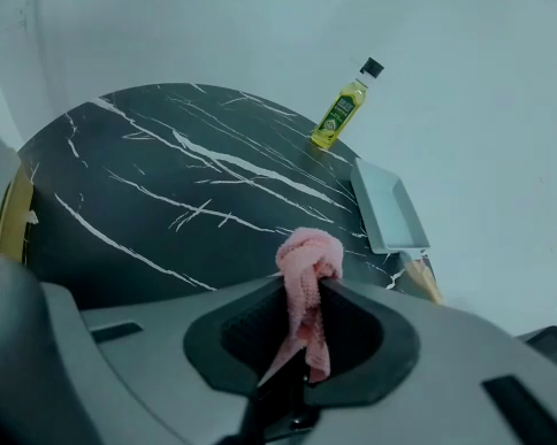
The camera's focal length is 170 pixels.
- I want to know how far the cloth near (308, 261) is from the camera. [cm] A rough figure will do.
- 10 cm from the camera.
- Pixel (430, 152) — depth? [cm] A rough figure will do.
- It's about 41 cm away.
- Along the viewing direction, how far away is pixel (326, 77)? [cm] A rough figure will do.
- Roughly 54 cm.
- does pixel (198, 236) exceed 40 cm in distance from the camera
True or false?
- false
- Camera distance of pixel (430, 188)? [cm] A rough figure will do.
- It's roughly 46 cm from the lens.
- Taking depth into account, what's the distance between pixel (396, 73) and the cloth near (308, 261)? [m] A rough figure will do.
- Looks like 0.68 m.
